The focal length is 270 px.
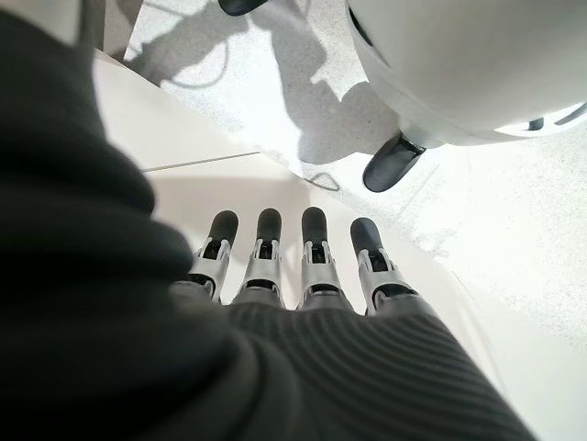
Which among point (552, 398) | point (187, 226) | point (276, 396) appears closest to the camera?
point (276, 396)

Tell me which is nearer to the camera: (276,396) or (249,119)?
(276,396)

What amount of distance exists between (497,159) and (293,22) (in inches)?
17.38

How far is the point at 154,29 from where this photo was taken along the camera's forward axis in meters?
0.559

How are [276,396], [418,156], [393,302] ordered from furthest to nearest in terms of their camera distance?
1. [418,156]
2. [393,302]
3. [276,396]

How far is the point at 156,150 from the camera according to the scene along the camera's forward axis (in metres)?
0.289

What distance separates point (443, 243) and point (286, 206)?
1.252 feet

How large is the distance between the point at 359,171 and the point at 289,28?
29.5 centimetres

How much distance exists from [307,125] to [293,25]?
0.581 ft

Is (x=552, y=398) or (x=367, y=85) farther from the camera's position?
(x=367, y=85)

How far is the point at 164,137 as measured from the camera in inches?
13.04

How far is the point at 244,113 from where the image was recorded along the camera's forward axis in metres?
0.561

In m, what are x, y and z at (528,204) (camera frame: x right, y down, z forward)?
(0.463, -0.033, 0.484)

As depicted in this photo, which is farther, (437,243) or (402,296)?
(437,243)

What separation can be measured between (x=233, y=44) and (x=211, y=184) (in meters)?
0.394

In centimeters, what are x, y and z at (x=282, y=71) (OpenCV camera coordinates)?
(2.3, -29.2, 52.6)

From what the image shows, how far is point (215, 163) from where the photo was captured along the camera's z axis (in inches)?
13.41

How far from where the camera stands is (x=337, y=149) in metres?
0.539

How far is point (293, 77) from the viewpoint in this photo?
52.5 cm

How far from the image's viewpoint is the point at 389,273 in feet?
0.305

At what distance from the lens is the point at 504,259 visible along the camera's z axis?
516mm

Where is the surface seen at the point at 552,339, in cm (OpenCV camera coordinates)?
(48.7, 20.1, 45.8)

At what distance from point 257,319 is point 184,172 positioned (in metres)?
0.240
